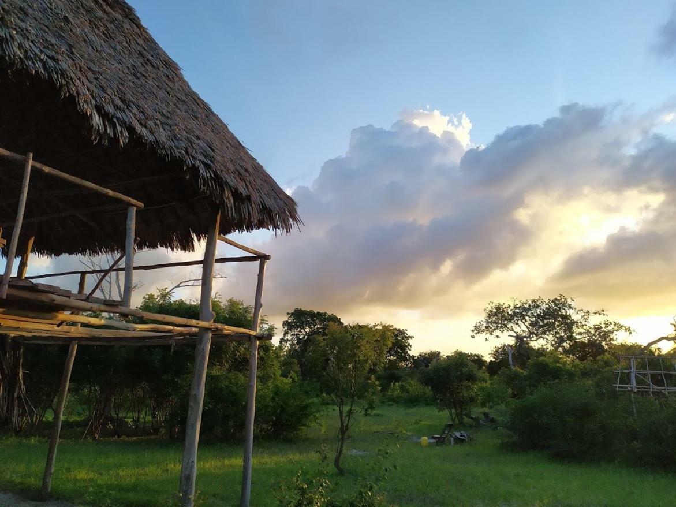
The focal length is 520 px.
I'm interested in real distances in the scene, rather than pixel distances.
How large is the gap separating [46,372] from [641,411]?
1342 cm

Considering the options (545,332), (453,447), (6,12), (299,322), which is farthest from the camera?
(299,322)

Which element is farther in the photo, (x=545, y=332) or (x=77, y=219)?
(x=545, y=332)

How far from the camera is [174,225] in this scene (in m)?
6.71

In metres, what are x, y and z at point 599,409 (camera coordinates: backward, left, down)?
(-10.89, -5.47, 3.25)

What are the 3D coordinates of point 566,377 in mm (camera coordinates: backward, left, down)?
(-14836, -6494, 3543)

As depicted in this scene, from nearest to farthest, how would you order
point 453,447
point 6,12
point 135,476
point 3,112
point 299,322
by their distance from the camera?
point 6,12, point 3,112, point 135,476, point 453,447, point 299,322

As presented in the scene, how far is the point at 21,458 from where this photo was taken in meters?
9.04

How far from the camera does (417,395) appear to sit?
25094 millimetres

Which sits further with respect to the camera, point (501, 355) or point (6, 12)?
point (501, 355)

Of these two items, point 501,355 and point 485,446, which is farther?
point 501,355

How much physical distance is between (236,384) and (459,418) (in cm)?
813

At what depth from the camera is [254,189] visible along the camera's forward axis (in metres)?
5.77

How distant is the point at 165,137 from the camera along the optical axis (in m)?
4.75

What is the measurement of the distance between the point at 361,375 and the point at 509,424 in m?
5.14

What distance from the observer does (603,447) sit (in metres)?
10.8

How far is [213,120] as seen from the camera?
6.68m

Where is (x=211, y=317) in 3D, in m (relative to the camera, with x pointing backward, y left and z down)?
(-5.56, 1.35, 0.68)

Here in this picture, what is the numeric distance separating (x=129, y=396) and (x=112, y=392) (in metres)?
0.57

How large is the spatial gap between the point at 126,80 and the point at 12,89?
3.20ft

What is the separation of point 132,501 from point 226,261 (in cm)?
308

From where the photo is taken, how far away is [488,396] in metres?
16.0

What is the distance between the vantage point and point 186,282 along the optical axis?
1694 centimetres
